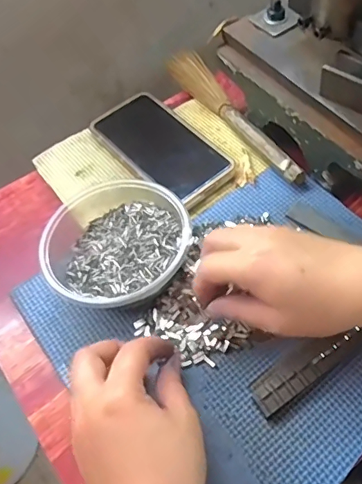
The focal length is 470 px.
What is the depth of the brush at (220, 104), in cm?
47.8
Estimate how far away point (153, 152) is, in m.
0.45
